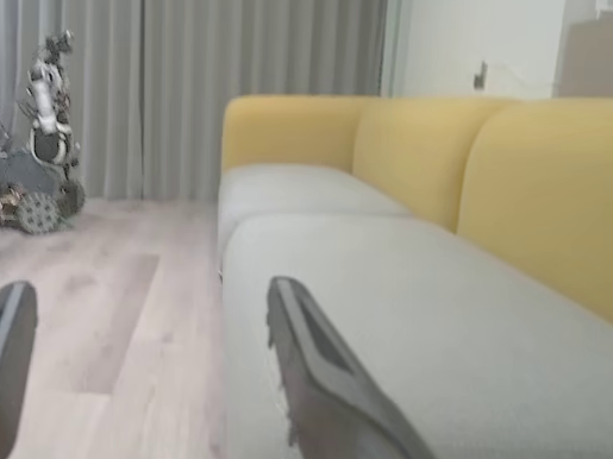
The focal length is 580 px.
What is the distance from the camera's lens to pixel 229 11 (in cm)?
354.6

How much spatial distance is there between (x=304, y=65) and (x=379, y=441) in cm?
374.2

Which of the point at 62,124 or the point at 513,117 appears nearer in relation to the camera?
the point at 513,117

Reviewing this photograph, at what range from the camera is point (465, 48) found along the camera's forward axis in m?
2.556

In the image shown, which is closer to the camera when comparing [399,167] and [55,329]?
[55,329]

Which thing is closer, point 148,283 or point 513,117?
point 513,117

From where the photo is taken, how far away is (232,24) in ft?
11.685

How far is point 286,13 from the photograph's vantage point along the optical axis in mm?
3605

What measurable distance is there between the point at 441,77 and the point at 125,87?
183.8 cm

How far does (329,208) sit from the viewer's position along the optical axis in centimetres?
175.7

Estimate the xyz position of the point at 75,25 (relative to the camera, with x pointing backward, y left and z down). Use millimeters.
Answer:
(-3405, 1394, -1273)

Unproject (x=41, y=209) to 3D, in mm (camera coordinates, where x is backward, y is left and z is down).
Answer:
(-2579, 1241, -99)

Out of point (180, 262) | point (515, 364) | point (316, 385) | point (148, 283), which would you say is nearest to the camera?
point (316, 385)

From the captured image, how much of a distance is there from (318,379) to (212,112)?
368.3 centimetres

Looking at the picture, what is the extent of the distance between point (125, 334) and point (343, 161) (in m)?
1.603

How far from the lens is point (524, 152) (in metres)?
1.424

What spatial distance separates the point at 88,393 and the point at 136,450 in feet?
0.839

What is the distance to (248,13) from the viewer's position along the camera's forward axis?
356.7 cm

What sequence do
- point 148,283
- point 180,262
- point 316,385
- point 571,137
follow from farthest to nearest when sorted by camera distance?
1. point 180,262
2. point 148,283
3. point 571,137
4. point 316,385

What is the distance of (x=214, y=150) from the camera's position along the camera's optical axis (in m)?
3.691

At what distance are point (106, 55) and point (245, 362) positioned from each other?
3.143 meters

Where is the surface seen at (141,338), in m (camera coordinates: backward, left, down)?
(-1.578, 0.455, 0.307)

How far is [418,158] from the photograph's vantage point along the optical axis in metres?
1.999
